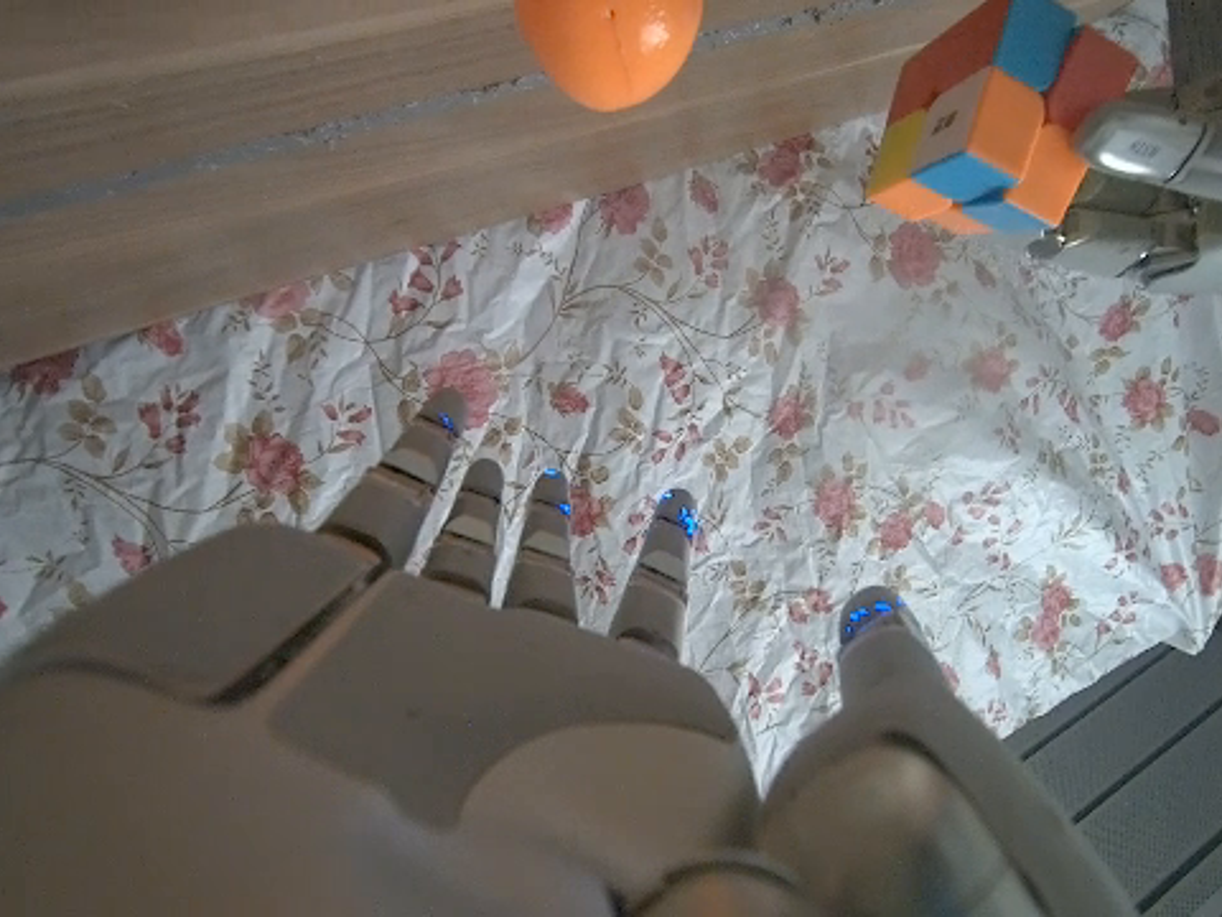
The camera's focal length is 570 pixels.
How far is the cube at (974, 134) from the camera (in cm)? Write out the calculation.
Actual size: about 3.3 cm
Edges: (928, 117), (1028, 154)
Size in the image = sqrt((1028 - 928)^2 + (154 - 117)^2) = 107 px
Distance from the camera = focal length * actual size / size in the image = 570 * 3.3 / 107 = 17.6 cm
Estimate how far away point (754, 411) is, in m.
0.683
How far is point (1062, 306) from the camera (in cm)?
81.5
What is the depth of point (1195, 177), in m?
0.177
